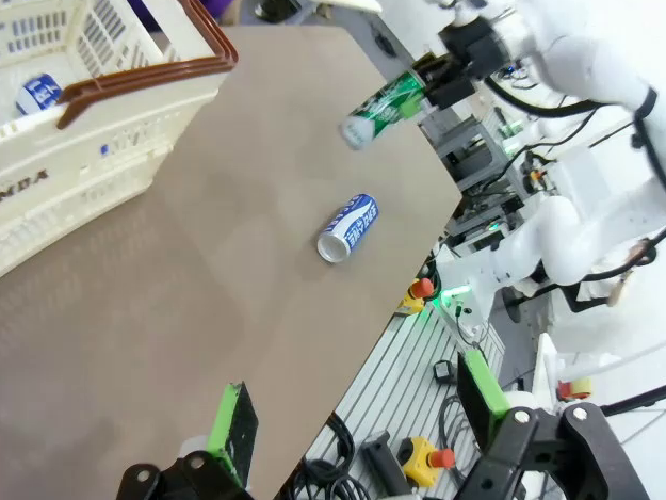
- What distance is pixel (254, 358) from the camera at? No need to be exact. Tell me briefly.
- I'd estimate 0.41 meters.
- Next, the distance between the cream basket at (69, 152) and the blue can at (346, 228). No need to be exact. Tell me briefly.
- Roughly 0.39 meters.
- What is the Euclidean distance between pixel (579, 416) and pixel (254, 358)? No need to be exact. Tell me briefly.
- It's about 0.37 meters.
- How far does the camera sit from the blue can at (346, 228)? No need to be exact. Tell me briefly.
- The camera is 0.54 meters from the blue can at (346, 228).
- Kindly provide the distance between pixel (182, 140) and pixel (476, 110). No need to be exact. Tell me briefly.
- Somewhere around 2.06 meters.
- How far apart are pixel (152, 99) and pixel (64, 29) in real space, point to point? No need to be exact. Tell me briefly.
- 0.30 meters or so.
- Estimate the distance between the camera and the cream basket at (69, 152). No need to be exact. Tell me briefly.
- I'd estimate 0.21 meters.
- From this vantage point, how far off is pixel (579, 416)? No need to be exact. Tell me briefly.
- Roughly 0.08 meters from the viewpoint.
